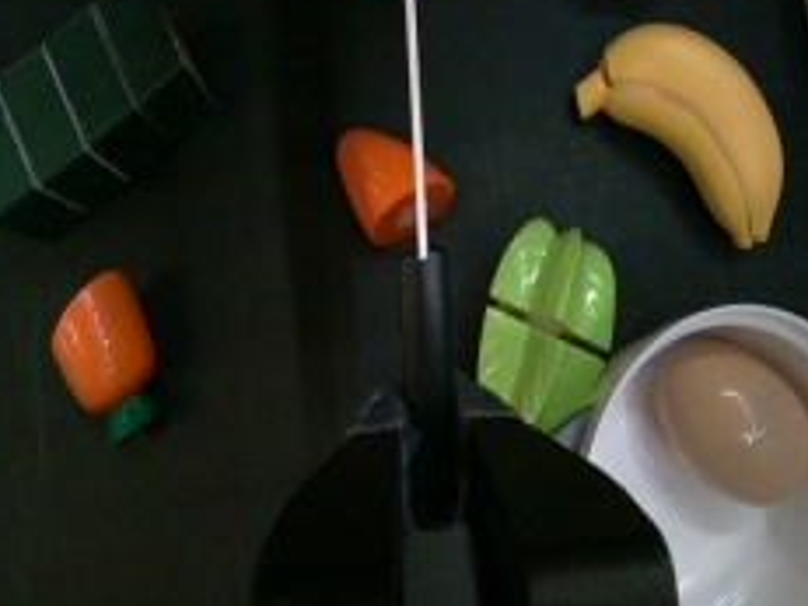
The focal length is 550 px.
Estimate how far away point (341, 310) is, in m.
0.240
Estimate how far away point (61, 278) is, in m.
0.239
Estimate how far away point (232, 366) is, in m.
0.238
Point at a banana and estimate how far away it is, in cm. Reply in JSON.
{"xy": [676, 85], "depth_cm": 21.7}
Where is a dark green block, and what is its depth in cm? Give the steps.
Location: (162, 75)
Endpoints: (123, 69), (176, 42)
Span in the image = √((176 − 123)² + (69 − 42)²) = 59 px
Real span ≈ 2.1 cm
Depth = focal length × real span ÷ span in the image = 550 × 2.1 ÷ 59 = 19.6 cm
